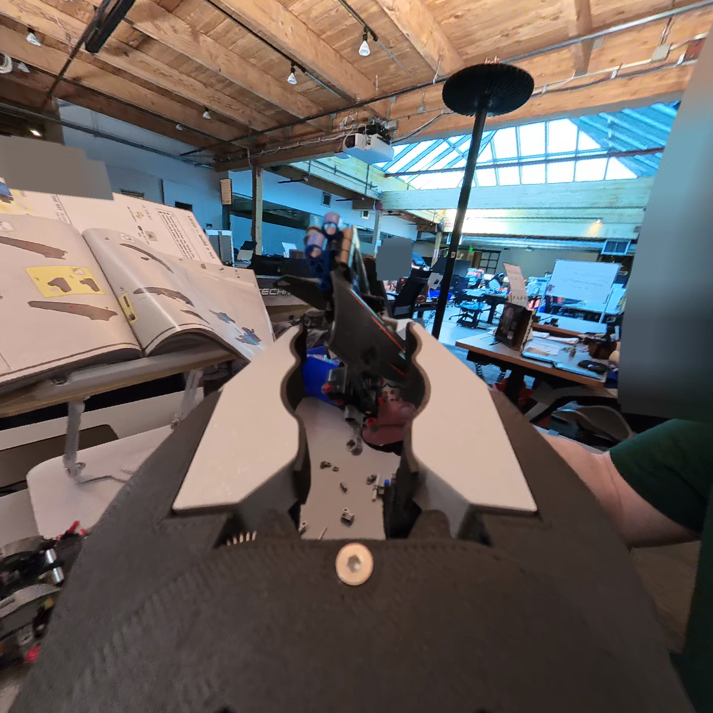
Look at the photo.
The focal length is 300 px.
The estimated depth of the tabletop at pixel (335, 455) from the camera is 511 millimeters.
The estimated distance from the tabletop at pixel (335, 455) to the open instruction book at pixel (116, 293) is 382 millimeters.
The direct distance between the point at (217, 351) and the lego model at pixel (358, 339) works out to 354 millimeters.
From where the picture was taken, the point at (17, 96) is about 4742 millimeters away.
Of the two, the lego model at pixel (358, 339) and the open instruction book at pixel (116, 293), the one nearest the camera is the lego model.
The estimated depth of the point at (28, 371) from the camera is 253 millimeters.
Taking the point at (699, 585) as the reference, the point at (642, 528) is farther away by 78 millimeters.
